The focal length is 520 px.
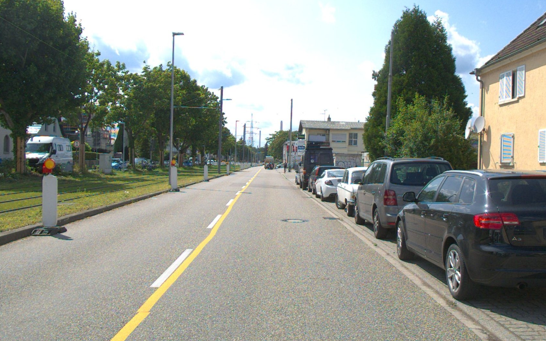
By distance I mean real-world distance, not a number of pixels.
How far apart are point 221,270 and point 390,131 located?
99.2 feet

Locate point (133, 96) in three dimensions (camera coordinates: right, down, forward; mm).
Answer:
(-14677, -7479, 55379)

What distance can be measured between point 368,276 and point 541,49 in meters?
18.5

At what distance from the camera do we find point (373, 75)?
1673 inches

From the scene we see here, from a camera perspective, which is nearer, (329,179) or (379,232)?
(379,232)

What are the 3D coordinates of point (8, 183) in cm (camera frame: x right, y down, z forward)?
(-1343, 64, 2697)

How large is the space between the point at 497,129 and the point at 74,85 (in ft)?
82.5

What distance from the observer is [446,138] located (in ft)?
99.7

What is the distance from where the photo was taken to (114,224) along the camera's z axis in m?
13.0

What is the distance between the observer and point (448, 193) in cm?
691

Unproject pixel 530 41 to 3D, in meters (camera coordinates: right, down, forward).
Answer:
(11.82, -5.63, 23.63)

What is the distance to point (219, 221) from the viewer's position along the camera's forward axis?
13.9 meters

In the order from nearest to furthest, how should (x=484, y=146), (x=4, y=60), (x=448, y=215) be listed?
(x=448, y=215) → (x=484, y=146) → (x=4, y=60)

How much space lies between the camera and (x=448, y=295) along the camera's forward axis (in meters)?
6.19

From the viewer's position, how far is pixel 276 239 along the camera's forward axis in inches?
429

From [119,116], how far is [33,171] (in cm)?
2080

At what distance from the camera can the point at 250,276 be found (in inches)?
287

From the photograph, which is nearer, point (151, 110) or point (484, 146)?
point (484, 146)

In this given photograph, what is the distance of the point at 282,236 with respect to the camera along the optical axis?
1131 cm

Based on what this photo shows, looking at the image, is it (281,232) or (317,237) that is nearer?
(317,237)

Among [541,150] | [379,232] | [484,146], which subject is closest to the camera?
[379,232]

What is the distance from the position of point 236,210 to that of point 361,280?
10031mm

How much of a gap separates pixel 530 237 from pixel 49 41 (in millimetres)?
30122
